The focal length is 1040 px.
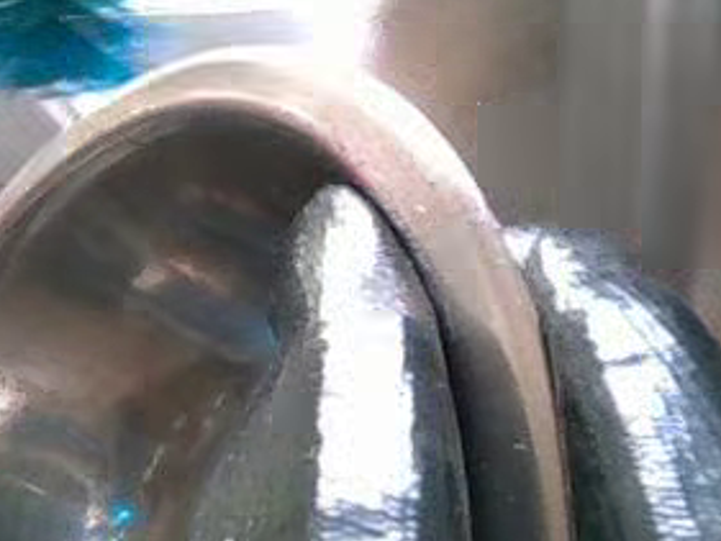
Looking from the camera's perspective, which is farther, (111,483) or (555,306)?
(111,483)

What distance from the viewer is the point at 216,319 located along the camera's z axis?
0.517ft

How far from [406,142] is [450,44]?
0.22 m

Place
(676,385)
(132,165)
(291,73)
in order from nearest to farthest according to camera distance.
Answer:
(676,385) → (291,73) → (132,165)

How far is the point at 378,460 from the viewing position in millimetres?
62

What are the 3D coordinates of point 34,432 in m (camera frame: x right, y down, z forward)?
(-0.053, 0.026, 0.168)

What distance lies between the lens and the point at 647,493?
6.3cm

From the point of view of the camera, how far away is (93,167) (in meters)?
0.15

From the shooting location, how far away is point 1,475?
0.553 ft

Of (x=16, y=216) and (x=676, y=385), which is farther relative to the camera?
(x=16, y=216)

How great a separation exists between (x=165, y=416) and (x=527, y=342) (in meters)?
0.10

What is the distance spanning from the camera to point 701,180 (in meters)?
0.22

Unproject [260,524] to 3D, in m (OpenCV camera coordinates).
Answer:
(-0.006, 0.015, 0.061)

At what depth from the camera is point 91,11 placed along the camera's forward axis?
30.0cm

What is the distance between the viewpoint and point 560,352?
0.07m

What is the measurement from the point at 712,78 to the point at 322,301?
0.512 ft

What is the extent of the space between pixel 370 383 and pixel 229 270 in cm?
8.6

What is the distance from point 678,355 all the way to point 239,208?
3.16 inches

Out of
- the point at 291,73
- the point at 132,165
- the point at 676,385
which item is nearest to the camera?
the point at 676,385

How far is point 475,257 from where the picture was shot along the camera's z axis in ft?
0.27

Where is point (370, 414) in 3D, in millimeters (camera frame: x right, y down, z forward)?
(1, 9, 65)

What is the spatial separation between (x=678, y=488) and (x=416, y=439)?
0.02m

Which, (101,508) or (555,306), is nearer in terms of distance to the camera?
(555,306)
